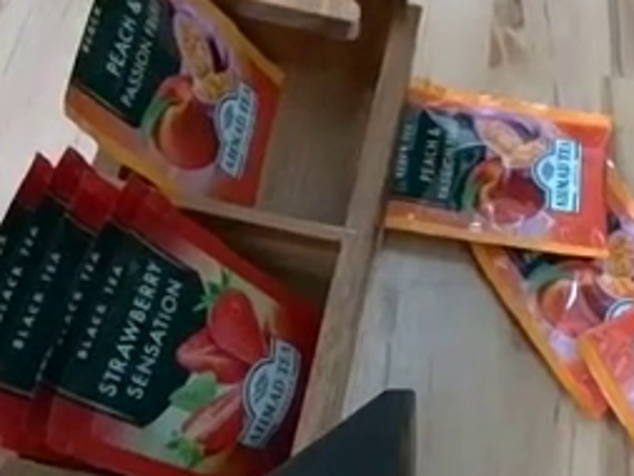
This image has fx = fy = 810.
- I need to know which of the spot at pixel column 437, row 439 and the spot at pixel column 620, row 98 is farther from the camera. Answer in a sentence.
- Comparing how far the spot at pixel column 437, row 439 and the spot at pixel column 620, row 98 are from the camera, the farther is the spot at pixel column 620, row 98.
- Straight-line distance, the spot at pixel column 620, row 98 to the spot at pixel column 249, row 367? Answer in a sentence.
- The straight-line distance between the spot at pixel column 620, row 98 and the spot at pixel column 249, row 367 is 0.178 m.
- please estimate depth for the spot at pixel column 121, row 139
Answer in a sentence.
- The estimated depth of the spot at pixel column 121, row 139 from the camera is 0.232 m.
